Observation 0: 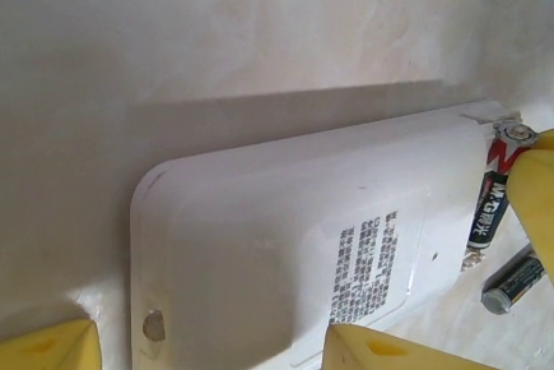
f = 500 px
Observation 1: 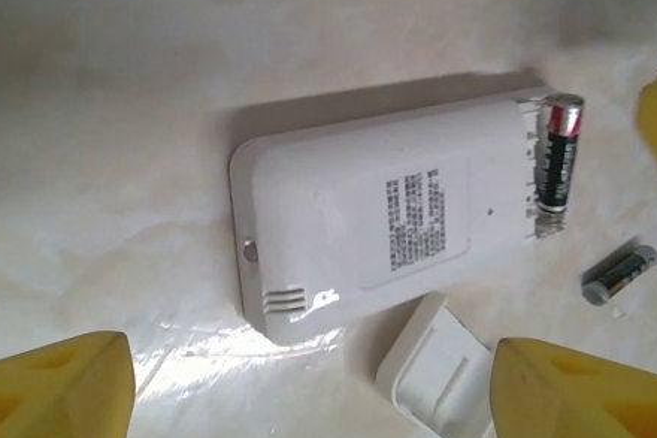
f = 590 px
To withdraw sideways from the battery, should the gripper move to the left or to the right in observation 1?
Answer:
left
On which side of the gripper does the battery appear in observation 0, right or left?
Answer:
right
